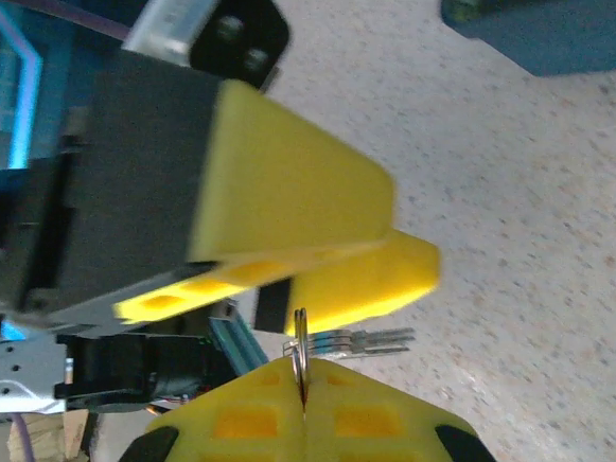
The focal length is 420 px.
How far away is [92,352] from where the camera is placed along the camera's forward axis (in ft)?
1.225

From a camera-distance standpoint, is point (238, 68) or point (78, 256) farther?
point (238, 68)

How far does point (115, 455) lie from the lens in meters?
0.731

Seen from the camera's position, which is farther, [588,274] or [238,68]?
[588,274]

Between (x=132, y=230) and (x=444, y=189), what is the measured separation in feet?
0.692

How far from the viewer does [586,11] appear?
0.452 ft

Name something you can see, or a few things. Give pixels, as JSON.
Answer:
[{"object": "key", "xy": [372, 339]}]

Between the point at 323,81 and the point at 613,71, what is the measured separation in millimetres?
221

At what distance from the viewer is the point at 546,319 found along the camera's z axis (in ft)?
0.650

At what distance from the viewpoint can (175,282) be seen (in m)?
0.072

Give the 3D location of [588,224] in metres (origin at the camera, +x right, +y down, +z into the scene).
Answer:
(0.127, -0.003, 0.188)

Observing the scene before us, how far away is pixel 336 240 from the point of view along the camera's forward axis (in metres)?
0.076

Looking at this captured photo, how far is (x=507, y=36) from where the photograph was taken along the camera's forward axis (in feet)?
0.558

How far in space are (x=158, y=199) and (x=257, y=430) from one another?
0.044 meters

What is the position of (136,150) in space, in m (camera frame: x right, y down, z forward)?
(-0.034, -0.016, 0.080)

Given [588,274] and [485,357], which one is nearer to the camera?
[588,274]

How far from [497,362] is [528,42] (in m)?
0.152

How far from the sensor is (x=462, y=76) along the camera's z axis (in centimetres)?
24.9
